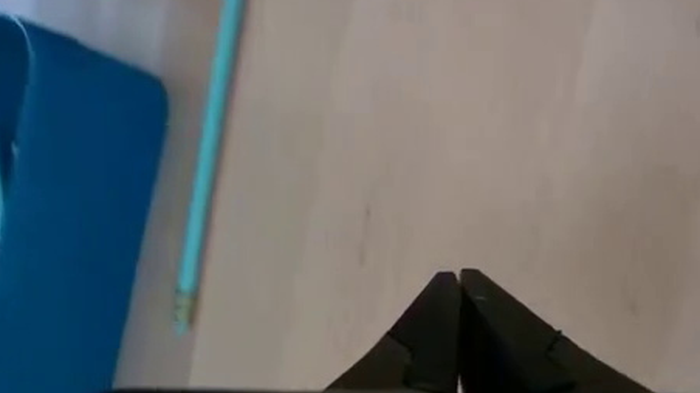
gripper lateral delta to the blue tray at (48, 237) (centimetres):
left by 15
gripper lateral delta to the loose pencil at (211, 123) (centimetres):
left by 10
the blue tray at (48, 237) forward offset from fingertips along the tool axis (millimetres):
82
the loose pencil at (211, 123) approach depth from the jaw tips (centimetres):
13
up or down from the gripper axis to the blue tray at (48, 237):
down
